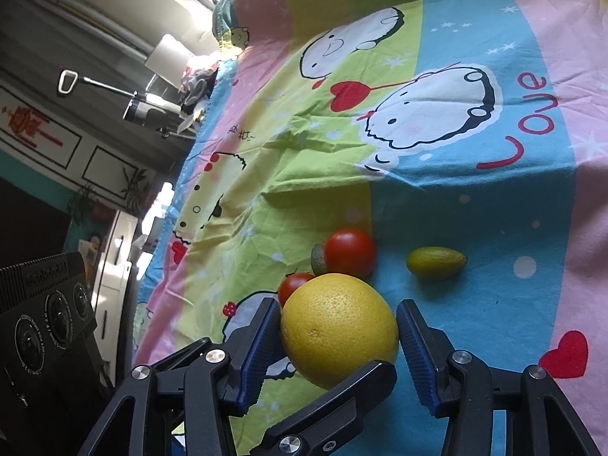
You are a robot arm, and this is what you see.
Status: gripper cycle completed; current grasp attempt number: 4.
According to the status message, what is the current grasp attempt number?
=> Attempt number 4
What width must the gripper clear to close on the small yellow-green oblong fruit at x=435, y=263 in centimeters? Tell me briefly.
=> 1.7cm, roughly.
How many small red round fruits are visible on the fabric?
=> Two small red round fruits are visible.
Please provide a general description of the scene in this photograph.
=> A black robotic gripper is positioned around a round yellow fruit above a colourful fabric with pink, blue and yellow-green areas, cartoon characters and hearts. Small red round fruits and a yellow-green oblong fruit lie on the fabric nearby. The background shows a tilted view of a room with pale furniture and a lamp-like object.
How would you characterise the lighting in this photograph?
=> Rather dim and uneven
